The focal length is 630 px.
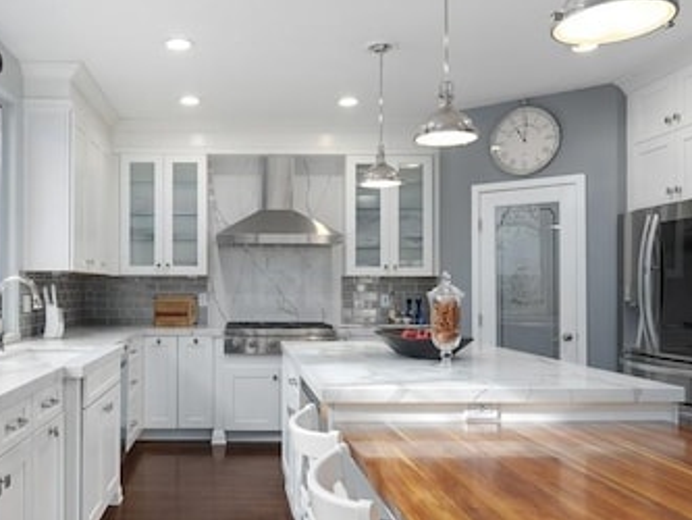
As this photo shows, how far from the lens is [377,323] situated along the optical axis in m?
5.82

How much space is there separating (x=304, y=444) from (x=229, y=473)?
301cm

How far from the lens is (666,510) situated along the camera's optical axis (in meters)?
1.35

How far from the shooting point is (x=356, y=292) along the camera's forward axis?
584 centimetres

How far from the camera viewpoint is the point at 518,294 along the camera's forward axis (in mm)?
5159

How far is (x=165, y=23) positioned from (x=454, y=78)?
6.80ft

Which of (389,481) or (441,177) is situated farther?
(441,177)

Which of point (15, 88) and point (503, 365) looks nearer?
point (503, 365)

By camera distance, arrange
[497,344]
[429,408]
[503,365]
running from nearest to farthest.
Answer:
[429,408] → [503,365] → [497,344]

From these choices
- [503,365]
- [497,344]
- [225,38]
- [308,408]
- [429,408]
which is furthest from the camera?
[497,344]

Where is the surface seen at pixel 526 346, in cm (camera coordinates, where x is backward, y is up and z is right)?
(-511, -66, 133)

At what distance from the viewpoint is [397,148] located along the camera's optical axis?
18.4 feet

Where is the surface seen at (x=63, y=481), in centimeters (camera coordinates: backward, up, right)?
(-256, -96, -122)

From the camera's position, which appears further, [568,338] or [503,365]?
[568,338]

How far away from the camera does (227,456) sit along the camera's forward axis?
4646 mm

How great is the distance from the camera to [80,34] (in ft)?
10.9

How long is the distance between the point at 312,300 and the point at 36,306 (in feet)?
8.27

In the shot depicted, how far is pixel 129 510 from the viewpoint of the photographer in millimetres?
3387

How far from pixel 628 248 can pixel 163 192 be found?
3.50 m

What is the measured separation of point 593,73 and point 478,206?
125 cm

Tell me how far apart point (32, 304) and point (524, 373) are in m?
3.06

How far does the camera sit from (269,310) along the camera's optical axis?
572 centimetres

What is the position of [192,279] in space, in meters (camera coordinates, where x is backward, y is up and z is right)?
(-5.55, -0.18, -1.40)
